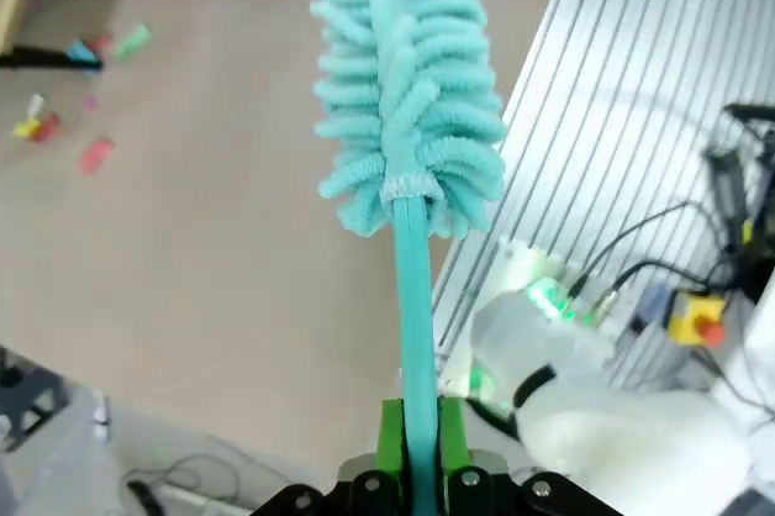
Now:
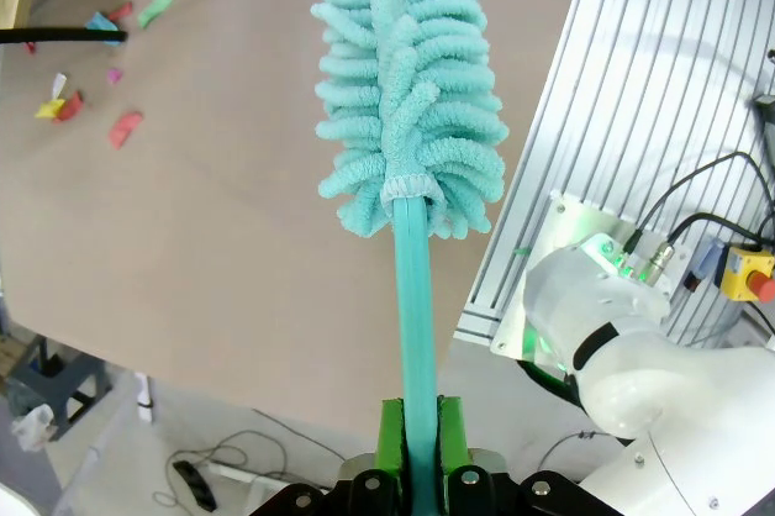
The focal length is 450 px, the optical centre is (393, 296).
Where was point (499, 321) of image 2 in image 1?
[446, 358]
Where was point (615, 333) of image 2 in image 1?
[552, 375]
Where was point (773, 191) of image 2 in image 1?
[723, 239]
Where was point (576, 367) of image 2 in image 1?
[516, 405]
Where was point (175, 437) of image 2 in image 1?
[130, 456]
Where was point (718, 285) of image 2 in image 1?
[665, 329]
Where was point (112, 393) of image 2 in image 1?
[69, 408]
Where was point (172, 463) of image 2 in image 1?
[126, 482]
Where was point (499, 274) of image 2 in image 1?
[447, 314]
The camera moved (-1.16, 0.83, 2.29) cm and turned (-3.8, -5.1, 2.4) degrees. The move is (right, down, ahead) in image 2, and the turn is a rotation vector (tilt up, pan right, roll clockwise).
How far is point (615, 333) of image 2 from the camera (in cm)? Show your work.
Match in image 1: (552, 375)
Lens distortion: too large to triangulate
Depth ≈ 39.0 cm
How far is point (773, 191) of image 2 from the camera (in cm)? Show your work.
Match in image 1: (723, 239)
Lens distortion: too large to triangulate
Depth ≈ 49.6 cm
